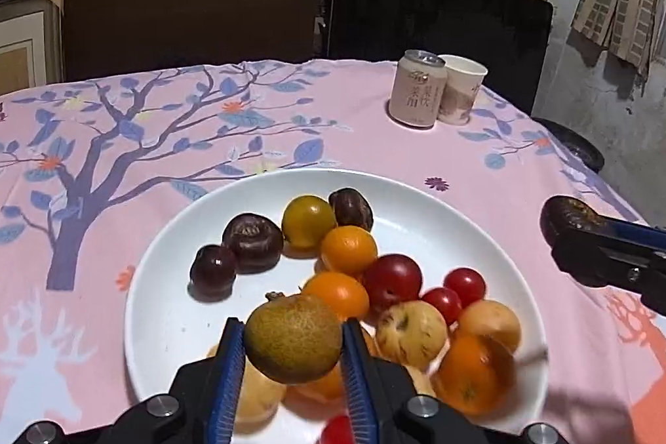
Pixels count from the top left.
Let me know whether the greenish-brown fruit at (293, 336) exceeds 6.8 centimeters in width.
no
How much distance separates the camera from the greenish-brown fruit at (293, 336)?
about 106 millimeters
